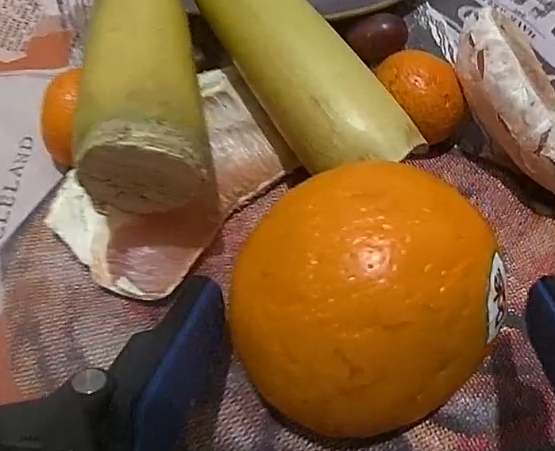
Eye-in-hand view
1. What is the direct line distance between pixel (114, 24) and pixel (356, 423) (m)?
0.126 meters
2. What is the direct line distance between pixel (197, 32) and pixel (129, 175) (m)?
0.096 meters
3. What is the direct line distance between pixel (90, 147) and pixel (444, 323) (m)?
0.086 meters
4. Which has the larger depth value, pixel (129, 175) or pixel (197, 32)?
pixel (197, 32)
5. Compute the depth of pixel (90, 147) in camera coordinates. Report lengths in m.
0.108 meters
